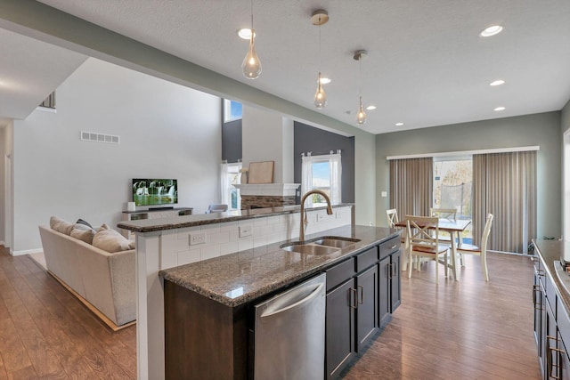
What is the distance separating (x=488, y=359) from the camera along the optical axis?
7.15 feet

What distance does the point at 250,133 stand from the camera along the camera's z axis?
23.7 feet

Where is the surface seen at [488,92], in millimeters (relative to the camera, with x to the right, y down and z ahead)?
(2867, -1380, 3930)

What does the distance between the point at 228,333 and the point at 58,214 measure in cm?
671

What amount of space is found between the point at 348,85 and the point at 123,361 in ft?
12.3

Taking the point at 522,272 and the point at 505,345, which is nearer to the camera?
the point at 505,345

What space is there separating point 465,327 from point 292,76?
322 cm

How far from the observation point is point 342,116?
5.29 metres

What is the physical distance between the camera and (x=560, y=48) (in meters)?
2.66

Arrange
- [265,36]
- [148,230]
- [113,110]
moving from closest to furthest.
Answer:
[148,230] → [265,36] → [113,110]

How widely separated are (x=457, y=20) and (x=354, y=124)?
382 centimetres

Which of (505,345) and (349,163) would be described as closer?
(505,345)

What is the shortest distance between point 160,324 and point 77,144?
21.2 feet

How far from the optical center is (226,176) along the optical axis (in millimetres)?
9086

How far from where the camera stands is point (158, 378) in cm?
157

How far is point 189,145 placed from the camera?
8.44m

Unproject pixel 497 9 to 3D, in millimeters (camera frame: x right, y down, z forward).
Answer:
(1579, -1344, 2074)

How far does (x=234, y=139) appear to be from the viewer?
8.87m

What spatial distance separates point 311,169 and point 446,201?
10.2 ft

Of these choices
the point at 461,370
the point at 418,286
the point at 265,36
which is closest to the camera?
the point at 461,370

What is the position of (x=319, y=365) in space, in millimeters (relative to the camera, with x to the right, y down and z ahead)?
(196, 1005, 1599)

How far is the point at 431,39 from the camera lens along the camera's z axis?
2.52 m

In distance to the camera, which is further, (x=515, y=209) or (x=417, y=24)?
(x=515, y=209)
